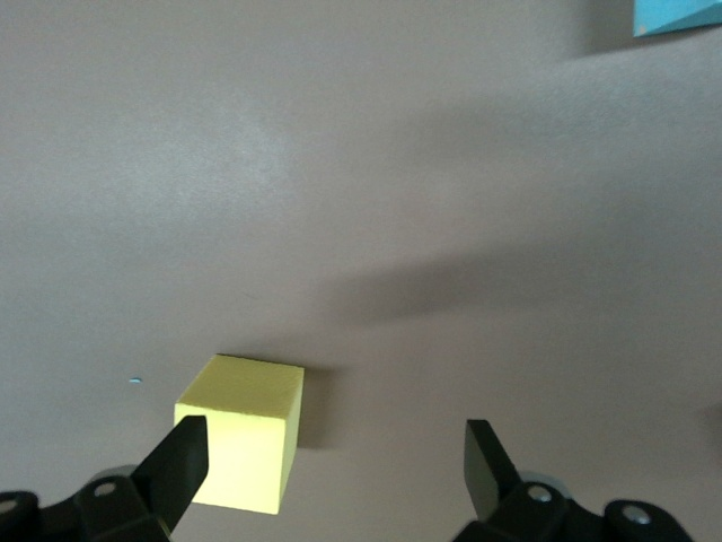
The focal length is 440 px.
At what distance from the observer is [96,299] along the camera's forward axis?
0.907 feet

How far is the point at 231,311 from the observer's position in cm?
27.7

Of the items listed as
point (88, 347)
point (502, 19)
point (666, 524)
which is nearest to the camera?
point (666, 524)

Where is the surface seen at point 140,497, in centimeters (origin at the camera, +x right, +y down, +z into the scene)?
(-5.3, 5.2, 10.2)

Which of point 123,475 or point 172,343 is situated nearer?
point 123,475

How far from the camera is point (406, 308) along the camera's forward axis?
0.27 metres

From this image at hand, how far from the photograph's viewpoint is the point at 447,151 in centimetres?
24.7

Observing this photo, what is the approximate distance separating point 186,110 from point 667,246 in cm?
29.1

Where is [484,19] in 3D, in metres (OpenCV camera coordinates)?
(0.063, -0.135, 0.228)

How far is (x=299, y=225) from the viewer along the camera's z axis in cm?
26.0

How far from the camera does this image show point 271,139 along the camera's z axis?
0.811 ft

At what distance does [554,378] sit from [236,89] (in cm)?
26.2

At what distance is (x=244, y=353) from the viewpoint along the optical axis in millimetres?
285

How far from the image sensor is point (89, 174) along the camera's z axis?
0.26 metres

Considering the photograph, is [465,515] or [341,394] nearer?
[341,394]

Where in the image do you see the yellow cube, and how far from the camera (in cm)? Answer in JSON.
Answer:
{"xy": [239, 431], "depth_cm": 23.1}

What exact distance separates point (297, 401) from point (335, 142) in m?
0.15

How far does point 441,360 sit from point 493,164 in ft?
0.41
